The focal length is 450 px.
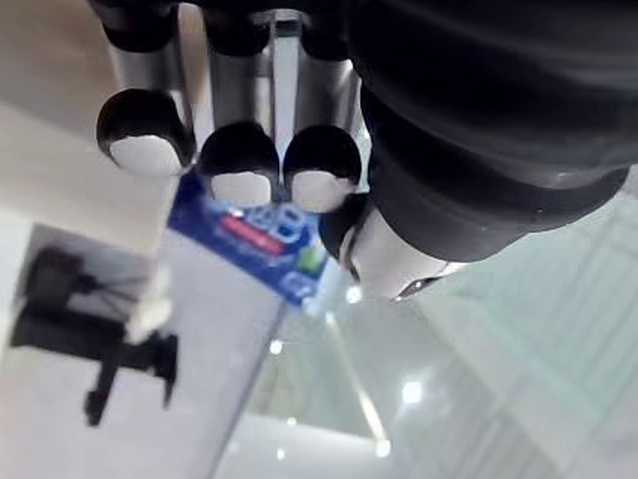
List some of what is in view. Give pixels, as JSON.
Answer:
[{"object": "tube", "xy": [255, 239]}]

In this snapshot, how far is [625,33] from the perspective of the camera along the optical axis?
4.3 centimetres

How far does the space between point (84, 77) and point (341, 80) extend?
83 millimetres

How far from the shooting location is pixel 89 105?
0.136 m

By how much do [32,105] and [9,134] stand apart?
12mm

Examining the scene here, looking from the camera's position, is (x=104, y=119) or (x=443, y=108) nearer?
(x=443, y=108)

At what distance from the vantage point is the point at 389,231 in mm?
95

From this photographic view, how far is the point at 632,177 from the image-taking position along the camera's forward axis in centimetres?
79.4

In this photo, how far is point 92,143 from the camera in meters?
0.139

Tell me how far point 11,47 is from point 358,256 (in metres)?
0.121

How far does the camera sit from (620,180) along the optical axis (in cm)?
7.6

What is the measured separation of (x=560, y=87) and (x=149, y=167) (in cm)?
8.8

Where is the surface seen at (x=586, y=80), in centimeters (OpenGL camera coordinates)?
(2.9, 1.7, -5.1)

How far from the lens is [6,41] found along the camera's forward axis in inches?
5.06

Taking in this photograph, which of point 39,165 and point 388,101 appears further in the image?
point 39,165

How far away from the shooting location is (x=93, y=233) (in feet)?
0.505

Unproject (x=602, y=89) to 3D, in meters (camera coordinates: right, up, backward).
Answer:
(0.031, 0.017, -0.052)
